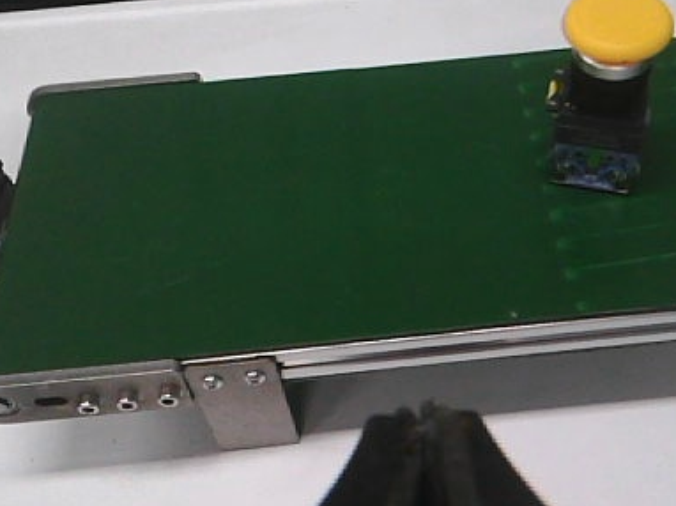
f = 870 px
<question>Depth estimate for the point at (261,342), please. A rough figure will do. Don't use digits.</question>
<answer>three hundred twenty-one millimetres</answer>
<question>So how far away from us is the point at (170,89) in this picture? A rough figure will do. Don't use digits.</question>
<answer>four hundred nine millimetres</answer>
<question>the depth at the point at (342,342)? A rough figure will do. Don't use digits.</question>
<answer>three hundred seventeen millimetres</answer>
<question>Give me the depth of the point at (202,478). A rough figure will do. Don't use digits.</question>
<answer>three hundred sixty-five millimetres</answer>
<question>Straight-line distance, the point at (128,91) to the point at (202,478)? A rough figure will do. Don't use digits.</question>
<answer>one hundred seventy-eight millimetres</answer>
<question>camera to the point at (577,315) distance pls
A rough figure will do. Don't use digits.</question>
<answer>three hundred twelve millimetres</answer>
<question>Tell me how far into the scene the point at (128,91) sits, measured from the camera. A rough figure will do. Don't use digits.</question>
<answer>four hundred ten millimetres</answer>
